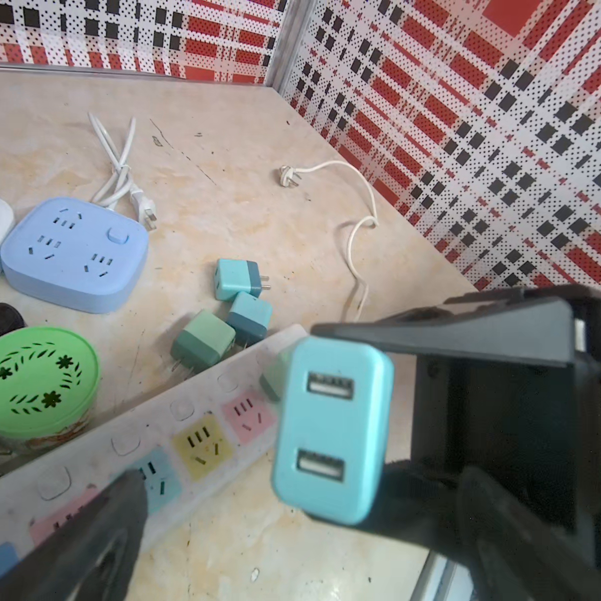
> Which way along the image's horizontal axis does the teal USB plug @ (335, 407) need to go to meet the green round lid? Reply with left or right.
left
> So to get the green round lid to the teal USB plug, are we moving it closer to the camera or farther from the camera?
closer
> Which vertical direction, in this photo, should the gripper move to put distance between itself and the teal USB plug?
down
